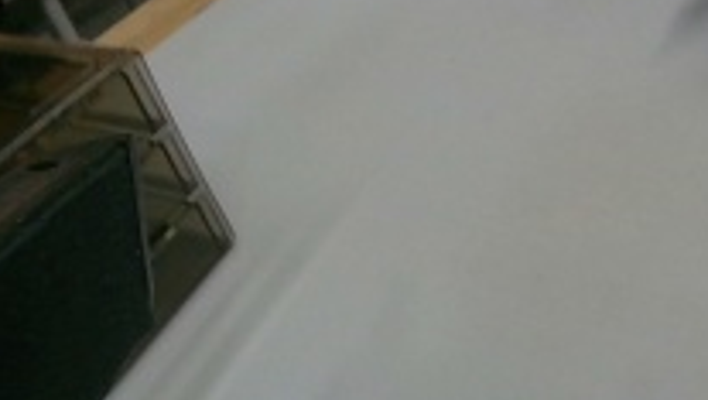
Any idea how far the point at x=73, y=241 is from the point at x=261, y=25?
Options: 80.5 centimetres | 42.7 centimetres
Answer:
42.7 centimetres
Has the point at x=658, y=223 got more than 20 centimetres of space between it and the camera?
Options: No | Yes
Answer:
Yes
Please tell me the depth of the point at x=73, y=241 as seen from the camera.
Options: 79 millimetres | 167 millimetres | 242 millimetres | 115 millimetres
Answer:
79 millimetres
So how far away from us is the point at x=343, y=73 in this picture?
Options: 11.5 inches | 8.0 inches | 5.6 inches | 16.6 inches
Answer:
16.6 inches
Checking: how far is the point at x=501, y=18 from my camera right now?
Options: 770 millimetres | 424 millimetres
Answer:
424 millimetres
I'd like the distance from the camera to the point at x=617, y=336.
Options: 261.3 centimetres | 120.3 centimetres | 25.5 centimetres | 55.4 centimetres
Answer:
25.5 centimetres
